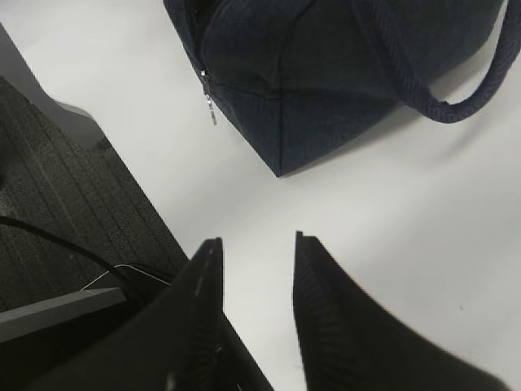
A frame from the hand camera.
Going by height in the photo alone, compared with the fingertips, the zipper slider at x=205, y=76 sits higher.
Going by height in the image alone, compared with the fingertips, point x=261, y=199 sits higher.
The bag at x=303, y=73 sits 0.143 m from the gripper's fingertips.
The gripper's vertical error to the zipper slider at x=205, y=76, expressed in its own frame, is 0.025 m up.
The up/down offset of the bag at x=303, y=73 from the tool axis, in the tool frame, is 0.034 m up.
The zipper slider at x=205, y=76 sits 0.180 m from the gripper's fingertips.
